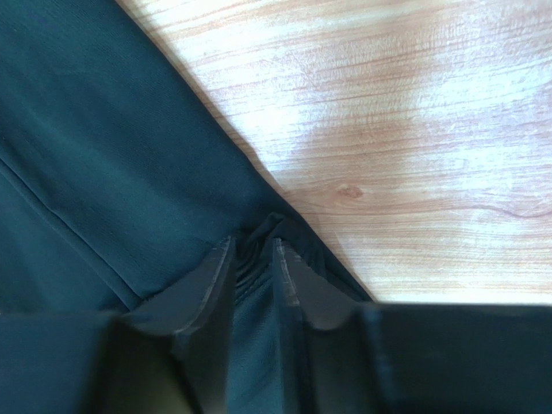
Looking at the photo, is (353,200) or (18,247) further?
(18,247)

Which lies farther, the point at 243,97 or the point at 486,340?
the point at 243,97

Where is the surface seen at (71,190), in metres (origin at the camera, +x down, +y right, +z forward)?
(-0.009, -0.107, 0.187)

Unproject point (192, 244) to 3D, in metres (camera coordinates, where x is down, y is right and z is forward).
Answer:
(0.018, -0.041, 0.179)

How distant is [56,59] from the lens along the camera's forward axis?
0.157 m

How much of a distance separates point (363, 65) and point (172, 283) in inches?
5.53

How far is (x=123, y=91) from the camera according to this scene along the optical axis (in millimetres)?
155

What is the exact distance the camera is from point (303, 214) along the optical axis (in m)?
0.159

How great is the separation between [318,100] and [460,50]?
47 millimetres

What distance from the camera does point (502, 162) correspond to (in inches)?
5.07

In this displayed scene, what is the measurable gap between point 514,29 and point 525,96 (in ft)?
0.067

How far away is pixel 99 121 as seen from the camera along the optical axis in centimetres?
16.4

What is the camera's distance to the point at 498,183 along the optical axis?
0.132m

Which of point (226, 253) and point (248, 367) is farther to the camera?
point (248, 367)

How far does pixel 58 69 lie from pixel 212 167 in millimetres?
83

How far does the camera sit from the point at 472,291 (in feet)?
0.495

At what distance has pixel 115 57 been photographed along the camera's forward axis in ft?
0.489
